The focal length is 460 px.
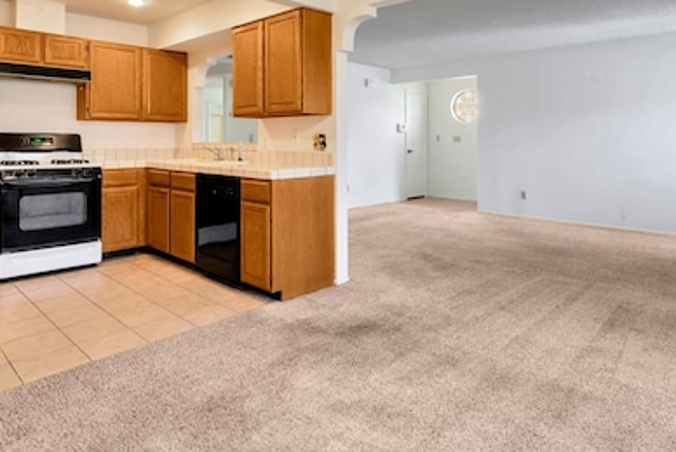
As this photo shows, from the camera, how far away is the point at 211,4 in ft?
13.5

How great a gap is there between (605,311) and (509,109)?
4.48 metres

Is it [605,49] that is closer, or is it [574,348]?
[574,348]

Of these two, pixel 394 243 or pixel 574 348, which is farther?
pixel 394 243

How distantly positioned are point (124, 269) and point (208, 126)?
1996mm

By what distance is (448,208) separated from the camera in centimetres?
796

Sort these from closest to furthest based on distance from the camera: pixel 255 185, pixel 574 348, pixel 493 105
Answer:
pixel 574 348
pixel 255 185
pixel 493 105

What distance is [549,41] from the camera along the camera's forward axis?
5994 mm

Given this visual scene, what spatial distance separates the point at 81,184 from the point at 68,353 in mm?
2011

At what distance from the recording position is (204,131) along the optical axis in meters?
5.25

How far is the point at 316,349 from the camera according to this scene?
258cm

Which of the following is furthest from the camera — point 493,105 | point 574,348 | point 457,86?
point 457,86

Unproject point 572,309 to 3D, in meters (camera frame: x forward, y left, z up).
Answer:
(3.25, -1.57, -0.53)

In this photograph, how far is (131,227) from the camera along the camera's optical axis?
4544mm

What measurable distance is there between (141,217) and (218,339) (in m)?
2.43

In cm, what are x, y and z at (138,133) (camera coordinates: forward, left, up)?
(514, 229, 108)

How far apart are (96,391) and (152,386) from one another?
0.77 feet

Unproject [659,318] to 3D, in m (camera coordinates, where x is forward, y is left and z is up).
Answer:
(3.11, -2.04, -0.56)

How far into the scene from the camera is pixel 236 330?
2.82m

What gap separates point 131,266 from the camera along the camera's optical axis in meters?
4.23

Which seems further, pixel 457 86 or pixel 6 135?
pixel 457 86

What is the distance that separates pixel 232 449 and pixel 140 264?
295cm

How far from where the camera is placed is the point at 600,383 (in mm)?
2283
